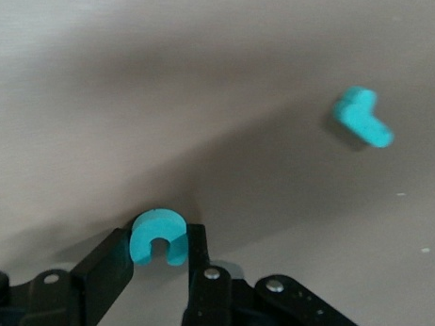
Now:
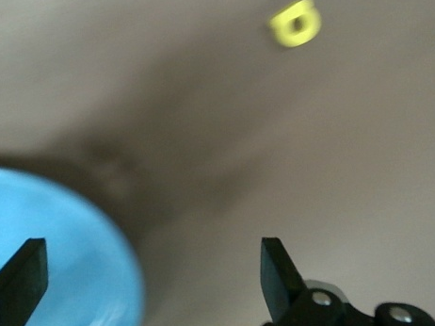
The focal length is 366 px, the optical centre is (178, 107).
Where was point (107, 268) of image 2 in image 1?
out of view
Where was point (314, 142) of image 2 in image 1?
out of view
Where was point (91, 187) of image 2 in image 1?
out of view
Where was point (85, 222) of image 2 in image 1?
out of view
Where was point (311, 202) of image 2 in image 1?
out of view
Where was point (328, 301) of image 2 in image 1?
on the gripper
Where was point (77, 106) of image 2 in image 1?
out of view
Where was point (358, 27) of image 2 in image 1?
out of view
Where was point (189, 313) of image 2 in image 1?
out of view
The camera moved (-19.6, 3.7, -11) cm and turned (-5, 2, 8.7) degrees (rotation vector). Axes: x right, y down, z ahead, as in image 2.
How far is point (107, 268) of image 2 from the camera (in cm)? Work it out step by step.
Same point in image 1: out of view, so can't triangulate
Depth ≈ 24.6 cm
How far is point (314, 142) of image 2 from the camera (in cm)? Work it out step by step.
Same point in image 1: out of view, so can't triangulate
Depth ≈ 26.2 cm
